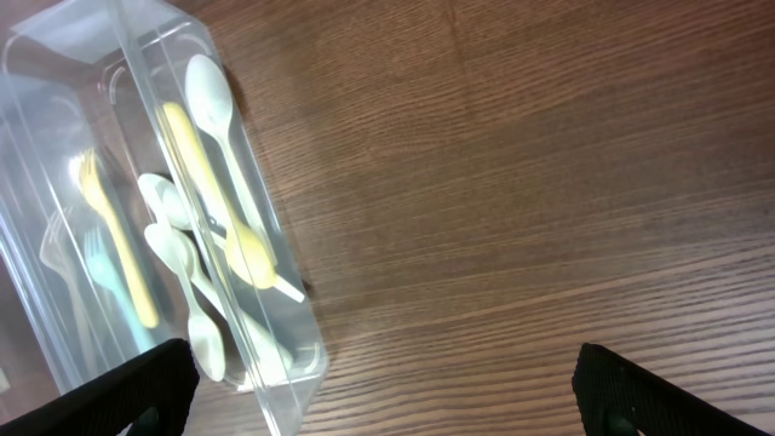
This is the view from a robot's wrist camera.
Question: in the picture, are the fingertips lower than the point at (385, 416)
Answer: no

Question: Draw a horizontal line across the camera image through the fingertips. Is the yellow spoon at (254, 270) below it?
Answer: no

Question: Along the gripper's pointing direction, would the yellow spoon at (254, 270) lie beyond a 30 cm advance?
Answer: no

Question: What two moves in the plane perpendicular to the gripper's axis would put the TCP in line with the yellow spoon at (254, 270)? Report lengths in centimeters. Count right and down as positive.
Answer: (-9.8, 8.9)

